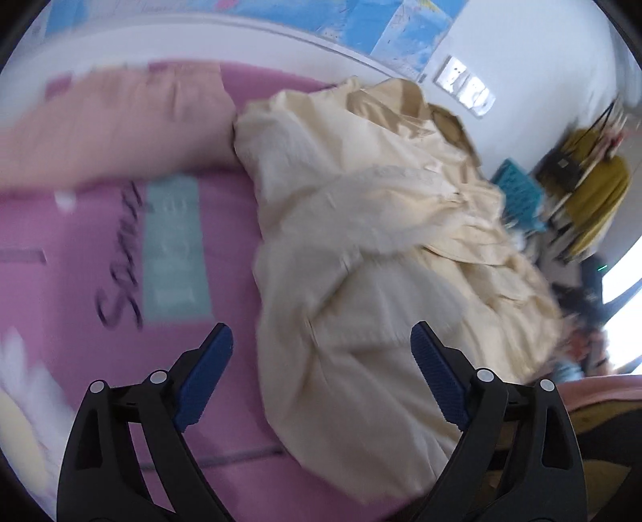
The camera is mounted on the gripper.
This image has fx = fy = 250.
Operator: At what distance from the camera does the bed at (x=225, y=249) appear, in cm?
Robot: roughly 19.0 centimetres
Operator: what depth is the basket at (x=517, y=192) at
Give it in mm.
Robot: roughly 711 millimetres
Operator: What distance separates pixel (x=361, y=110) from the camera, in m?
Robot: roughly 0.340 metres
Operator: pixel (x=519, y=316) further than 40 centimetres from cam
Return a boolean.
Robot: false
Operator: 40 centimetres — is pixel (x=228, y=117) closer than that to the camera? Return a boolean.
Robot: true
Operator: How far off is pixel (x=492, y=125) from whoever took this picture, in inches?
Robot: roughly 21.9 inches
